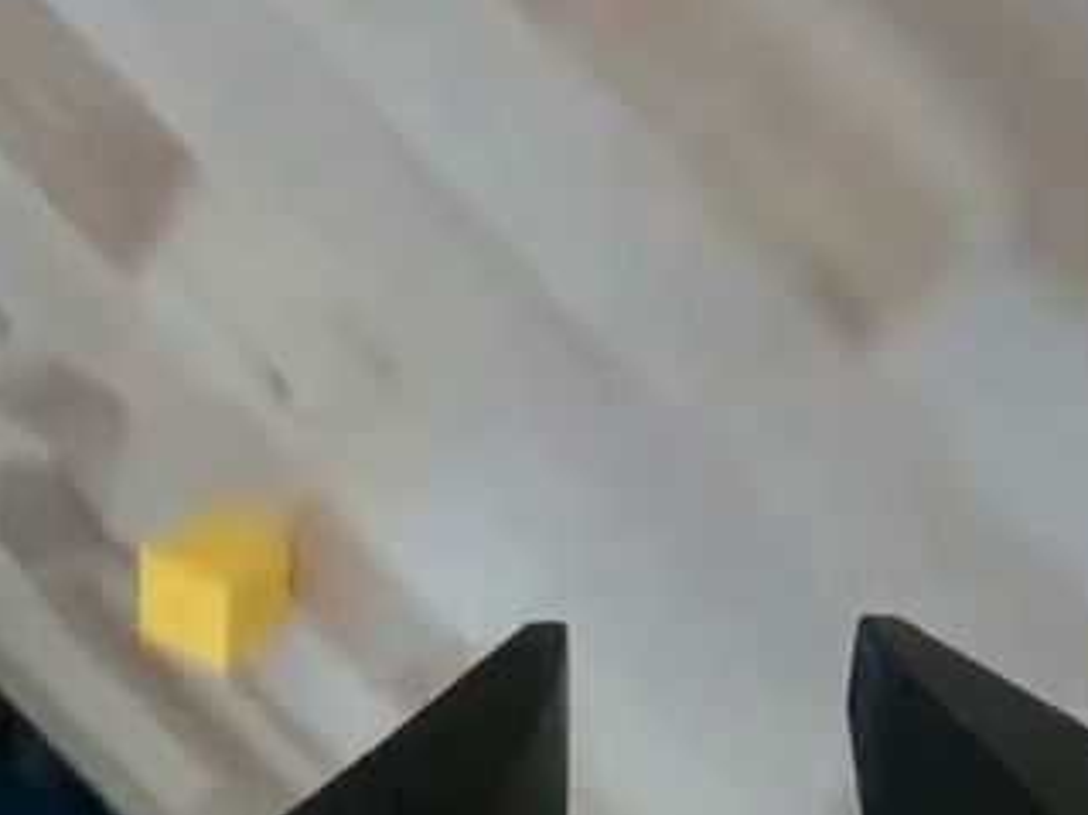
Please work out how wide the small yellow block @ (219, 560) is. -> about 0.039 m
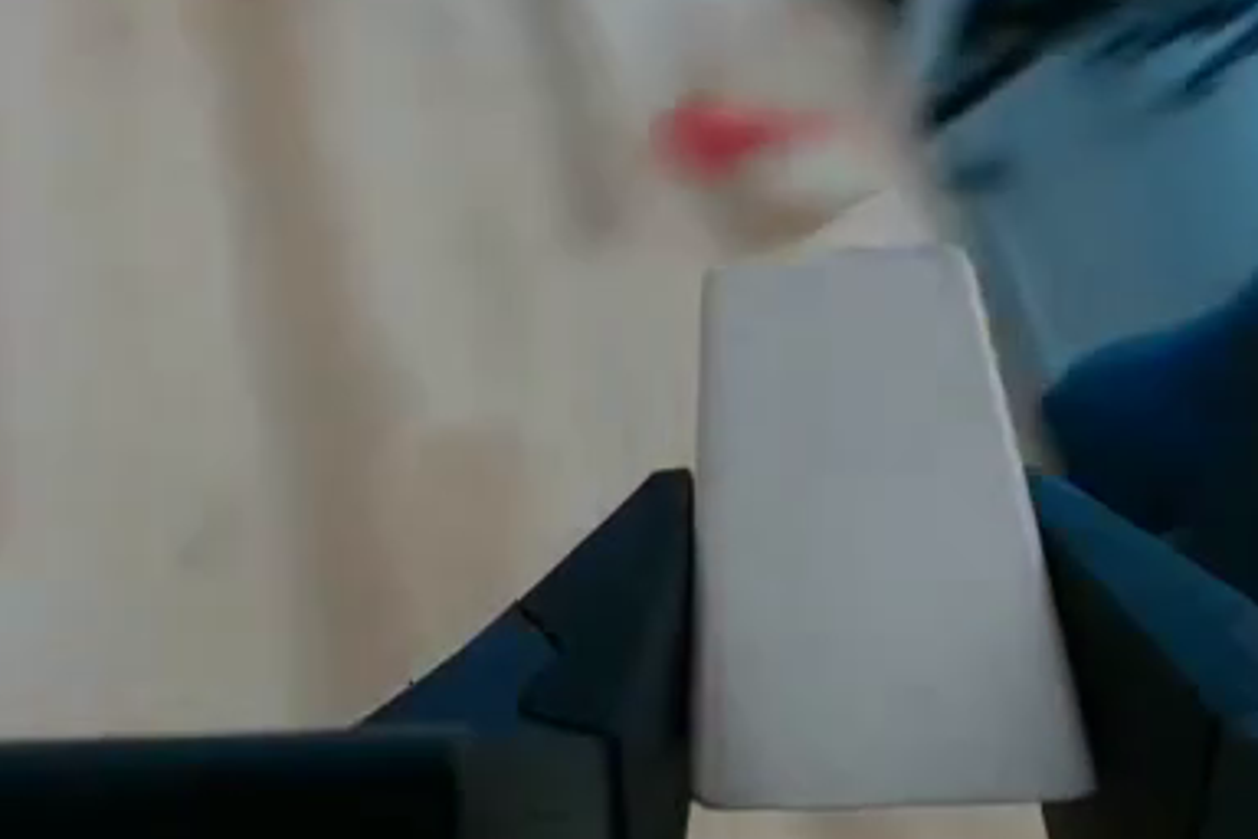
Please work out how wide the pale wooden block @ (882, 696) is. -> about 0.029 m
